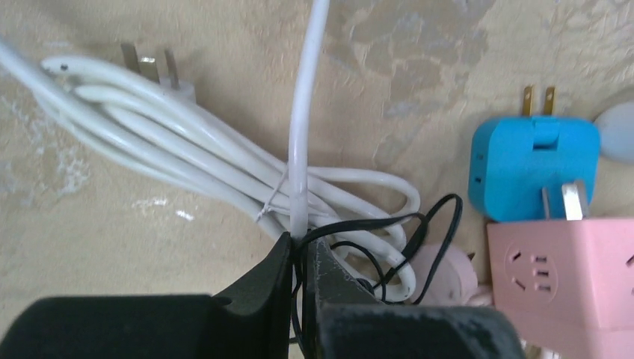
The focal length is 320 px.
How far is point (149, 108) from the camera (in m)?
0.129
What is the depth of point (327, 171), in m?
0.163
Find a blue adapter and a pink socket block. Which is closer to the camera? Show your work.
Blue adapter: pixel (531, 172), depth ≈ 16.9 cm
Pink socket block: pixel (569, 277), depth ≈ 13.2 cm
Comparison: 13.2 < 16.9
Answer: pink socket block
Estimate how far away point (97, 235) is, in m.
0.166
